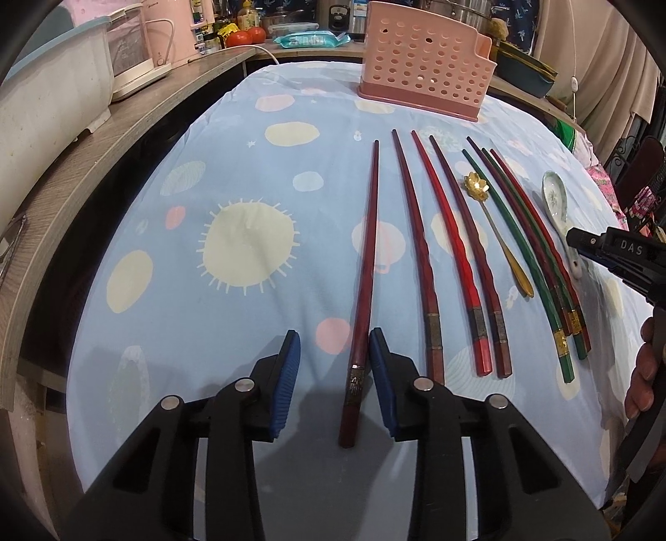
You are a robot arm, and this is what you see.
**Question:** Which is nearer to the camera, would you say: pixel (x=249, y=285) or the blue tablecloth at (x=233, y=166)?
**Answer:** Pixel (x=249, y=285) is the nearer one.

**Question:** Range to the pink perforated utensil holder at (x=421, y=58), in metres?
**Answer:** Approximately 0.225 metres.

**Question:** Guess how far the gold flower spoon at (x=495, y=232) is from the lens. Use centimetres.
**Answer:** Roughly 17.0 centimetres.

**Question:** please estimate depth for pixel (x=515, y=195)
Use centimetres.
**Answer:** It's roughly 19.4 centimetres from the lens.

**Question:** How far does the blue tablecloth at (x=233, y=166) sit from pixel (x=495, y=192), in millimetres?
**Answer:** About 231 millimetres.

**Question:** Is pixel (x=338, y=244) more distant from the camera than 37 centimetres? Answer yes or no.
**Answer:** No

